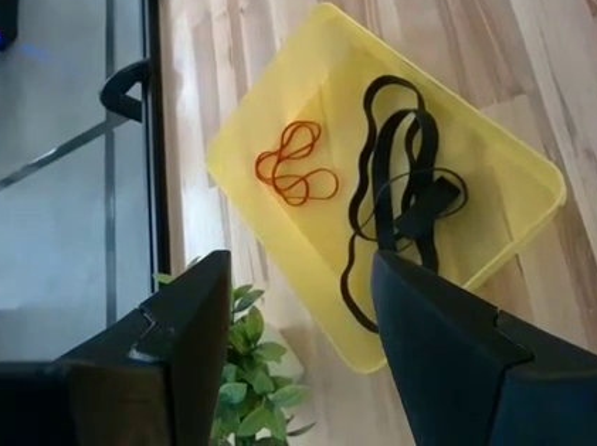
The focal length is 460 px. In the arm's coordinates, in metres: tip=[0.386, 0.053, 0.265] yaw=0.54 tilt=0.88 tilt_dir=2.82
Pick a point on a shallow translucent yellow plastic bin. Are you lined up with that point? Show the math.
Shallow translucent yellow plastic bin: pixel (329, 61)
Where the gripper would land if it went straight down: (533, 306)
Gap right in the picture ≈ -0.134 m
Gap up in the picture ≈ 0.231 m
Picture right, in the arm's axes = (cos(yaw), sin(yaw)) = (cos(0.54), sin(0.54)) = (0.858, 0.514)
Picture up, in the arm's axes = (-sin(yaw), cos(yaw)) = (-0.514, 0.858)
Move = gap right * picture right + gap up * picture up = -0.134 * (0.858, 0.514) + 0.231 * (-0.514, 0.858) = (-0.234, 0.129) m
New position = tip + move = (0.386, 0.053) + (-0.234, 0.129) = (0.152, 0.182) m
Length of the move = sqrt((-0.234)^2 + 0.129^2) = 0.267 m
Lined up (within 0.02 m)? 0.267 >= 0.02, so no
